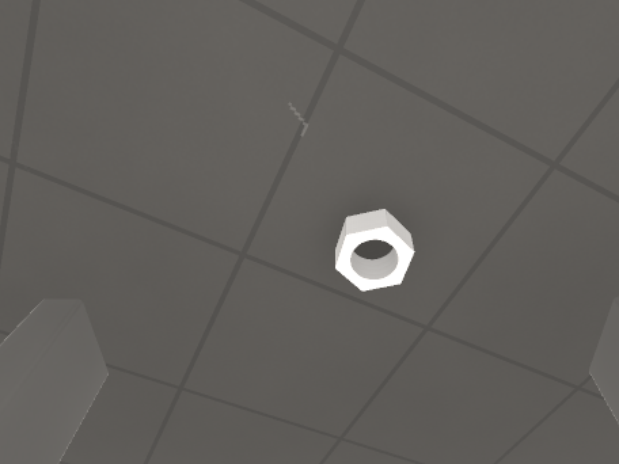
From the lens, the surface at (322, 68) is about 4.0 inches away.
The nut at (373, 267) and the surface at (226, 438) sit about 3.3 inches from each other.
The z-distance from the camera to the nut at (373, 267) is 4.7 inches.
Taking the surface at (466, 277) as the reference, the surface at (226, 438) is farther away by 1.5 inches.
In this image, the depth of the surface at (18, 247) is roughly 5.0 inches.
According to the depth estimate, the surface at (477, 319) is 5.1 inches from the camera.
